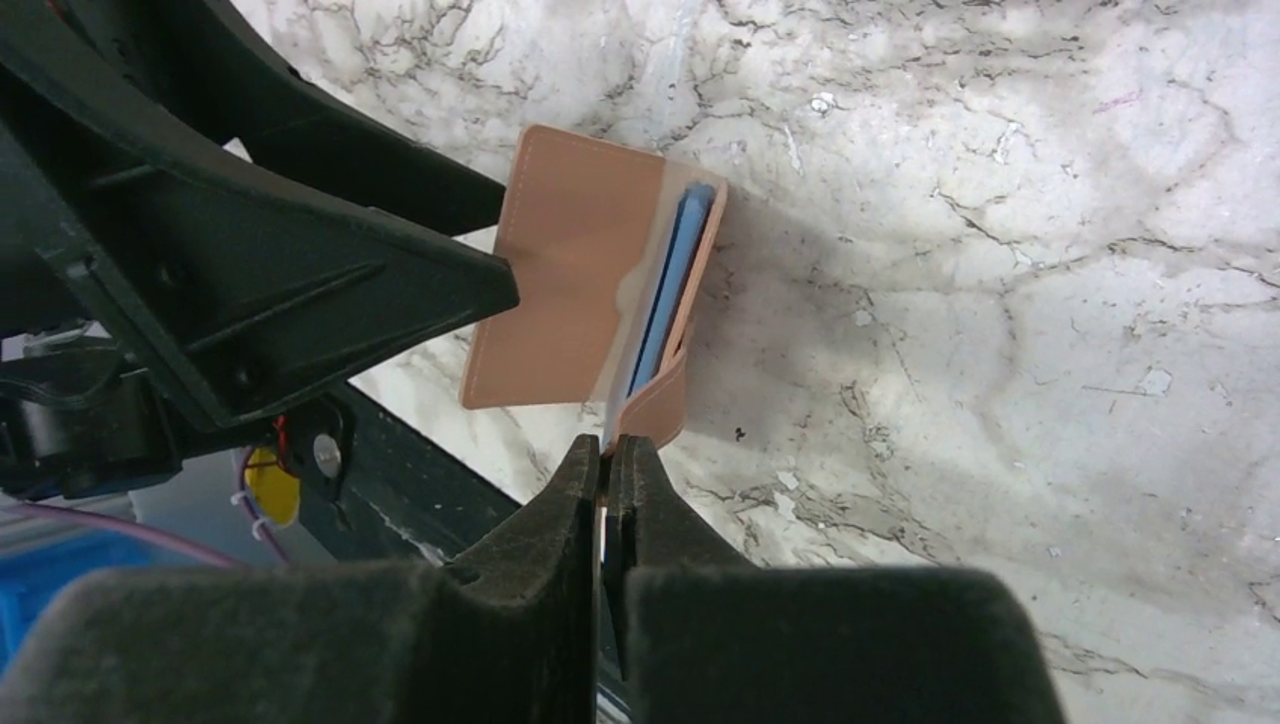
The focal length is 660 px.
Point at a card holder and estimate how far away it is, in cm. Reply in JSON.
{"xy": [593, 192], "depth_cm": 22.1}
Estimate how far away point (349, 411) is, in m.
0.413
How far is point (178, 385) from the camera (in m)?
0.157
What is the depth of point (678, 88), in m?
0.248
